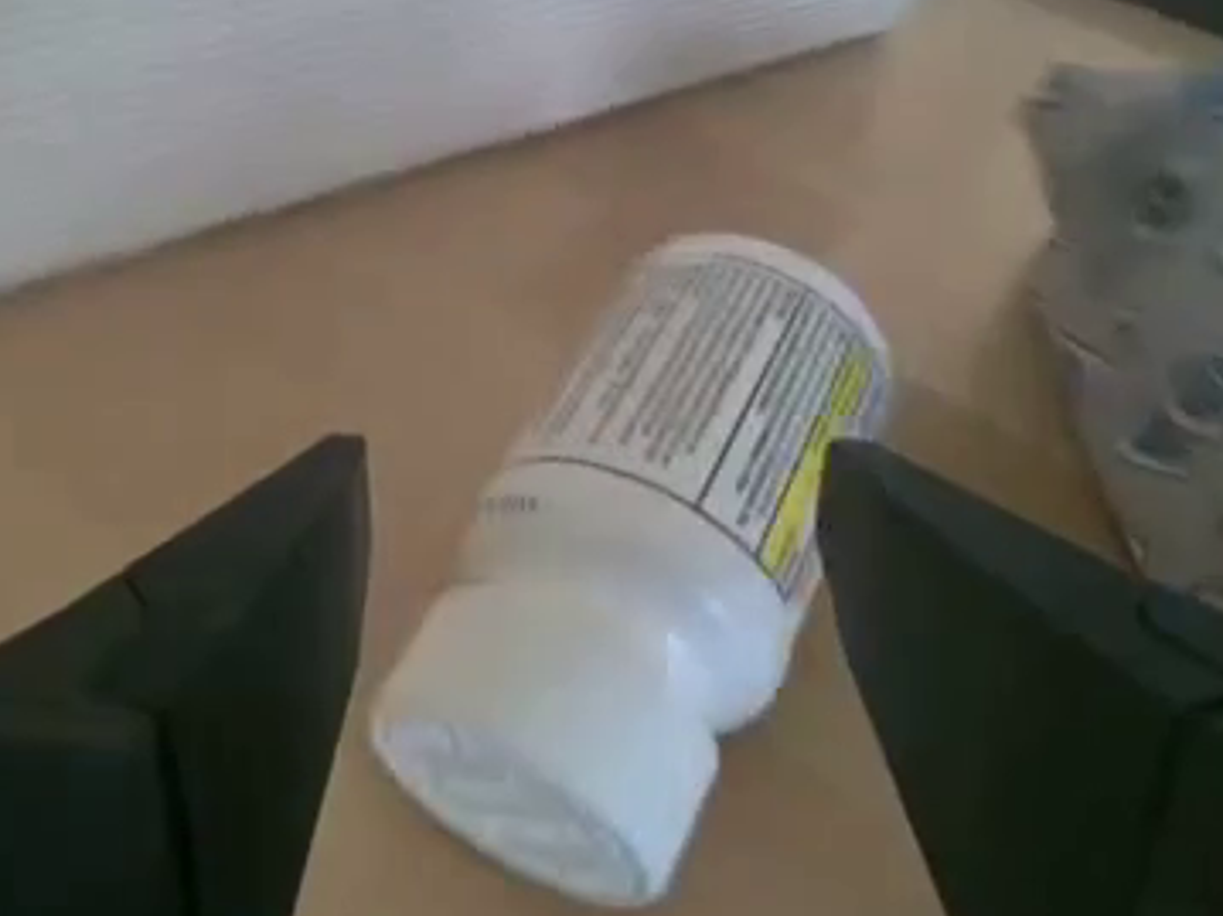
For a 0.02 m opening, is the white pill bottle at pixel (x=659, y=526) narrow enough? no
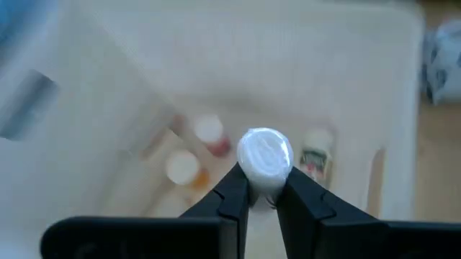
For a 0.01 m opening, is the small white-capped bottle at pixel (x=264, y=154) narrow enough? no
